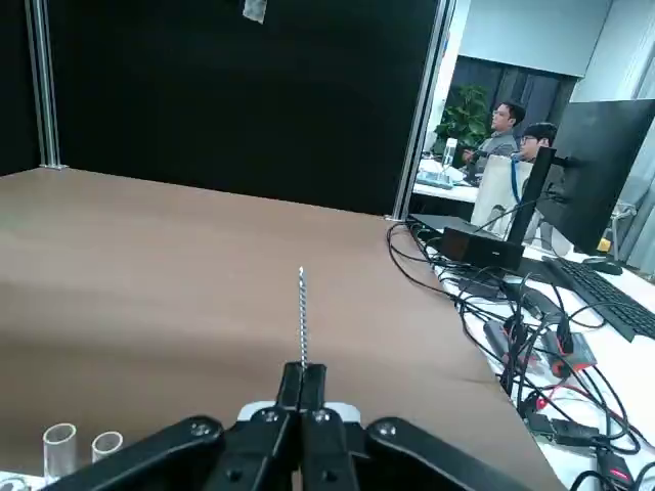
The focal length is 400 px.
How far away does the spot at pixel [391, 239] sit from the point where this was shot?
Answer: about 1.134 meters
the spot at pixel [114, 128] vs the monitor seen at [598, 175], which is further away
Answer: the spot at pixel [114, 128]
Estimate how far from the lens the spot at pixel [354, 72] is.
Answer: about 1.180 meters
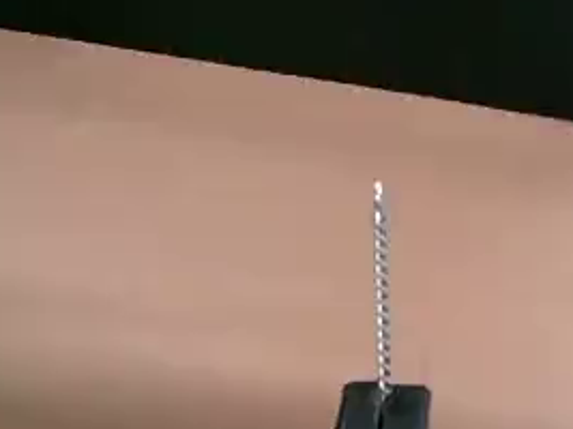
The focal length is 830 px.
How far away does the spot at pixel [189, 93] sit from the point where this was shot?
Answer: about 1.213 meters
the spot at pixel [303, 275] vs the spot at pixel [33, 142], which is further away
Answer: the spot at pixel [33, 142]
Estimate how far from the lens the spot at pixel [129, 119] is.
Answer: about 1.086 meters
